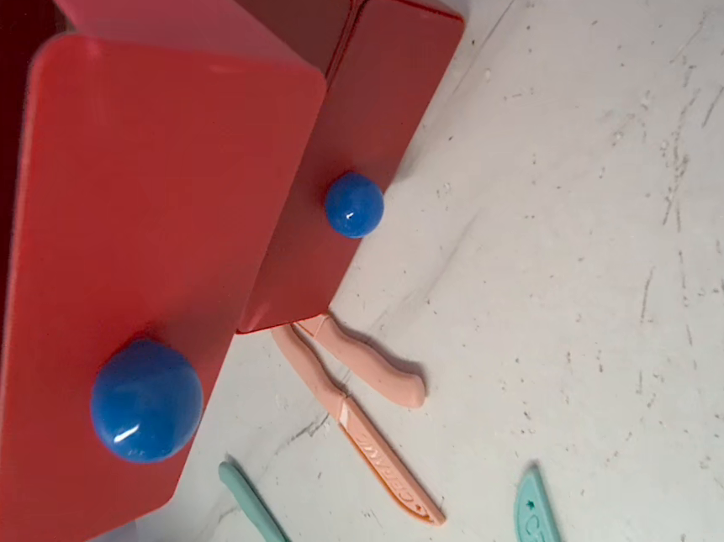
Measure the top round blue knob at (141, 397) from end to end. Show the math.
True size: about 3.0 cm
Edges: (108, 361), (185, 445)
Apparent size = sqrt((185 - 108)^2 + (445 - 361)^2) = 114 px
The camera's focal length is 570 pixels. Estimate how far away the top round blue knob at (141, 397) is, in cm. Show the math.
Distance = focal length * true size / apparent size = 570 * 3.0 / 114 = 15.0 cm
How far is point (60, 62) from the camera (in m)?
0.101
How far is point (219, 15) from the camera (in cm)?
13.9
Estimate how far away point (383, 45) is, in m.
0.248
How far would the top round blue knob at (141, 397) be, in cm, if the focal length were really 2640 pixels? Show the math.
Distance = focal length * true size / apparent size = 2640 * 3.0 / 114 = 69.5 cm
